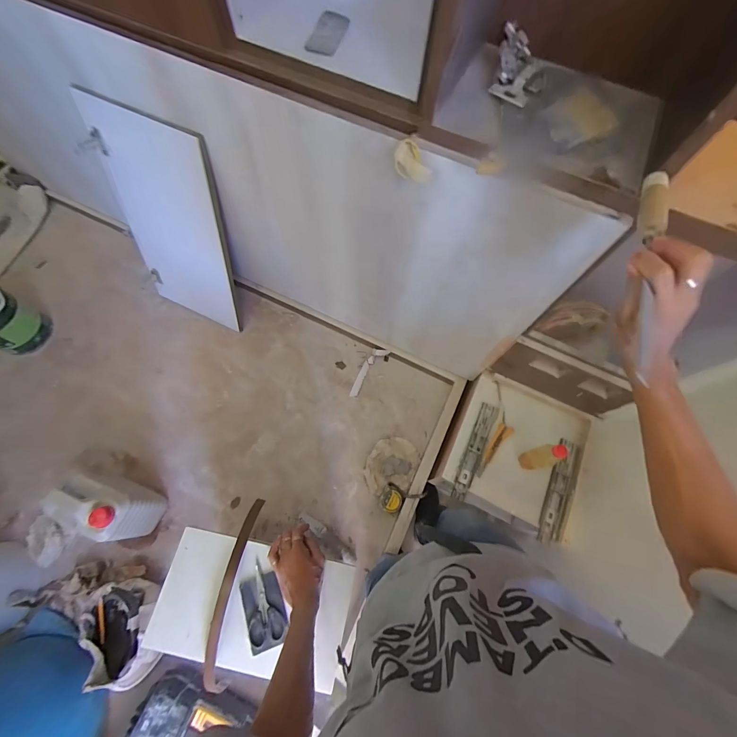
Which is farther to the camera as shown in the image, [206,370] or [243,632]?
[206,370]

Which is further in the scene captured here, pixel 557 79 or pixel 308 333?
pixel 308 333

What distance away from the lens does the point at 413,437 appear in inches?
43.17

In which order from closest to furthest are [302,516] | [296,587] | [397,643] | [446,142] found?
[397,643]
[446,142]
[296,587]
[302,516]

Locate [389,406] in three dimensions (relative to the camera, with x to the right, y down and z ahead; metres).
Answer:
(0.069, 0.127, 1.132)

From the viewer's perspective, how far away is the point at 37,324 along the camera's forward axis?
1169 mm

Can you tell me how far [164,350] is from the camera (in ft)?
4.186

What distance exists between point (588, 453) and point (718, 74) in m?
0.785

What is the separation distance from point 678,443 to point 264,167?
2.825 feet

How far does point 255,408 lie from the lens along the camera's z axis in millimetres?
1088

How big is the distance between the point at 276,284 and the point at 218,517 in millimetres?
772

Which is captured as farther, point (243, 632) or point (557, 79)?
point (243, 632)

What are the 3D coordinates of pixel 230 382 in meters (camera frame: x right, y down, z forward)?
(-0.463, 0.048, 1.124)

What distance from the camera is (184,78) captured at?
0.617 meters

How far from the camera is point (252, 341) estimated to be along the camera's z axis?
46.56 inches

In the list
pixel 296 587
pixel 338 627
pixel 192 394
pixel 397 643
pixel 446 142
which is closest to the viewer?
pixel 397 643

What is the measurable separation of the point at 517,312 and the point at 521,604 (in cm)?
57.1

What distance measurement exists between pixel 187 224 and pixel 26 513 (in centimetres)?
104.6

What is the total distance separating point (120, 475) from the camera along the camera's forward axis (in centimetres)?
103.7

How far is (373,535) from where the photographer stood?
0.982m

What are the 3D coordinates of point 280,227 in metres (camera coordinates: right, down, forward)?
(-0.241, -0.386, 0.919)

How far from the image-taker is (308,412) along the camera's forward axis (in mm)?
1102

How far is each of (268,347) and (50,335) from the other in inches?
30.65
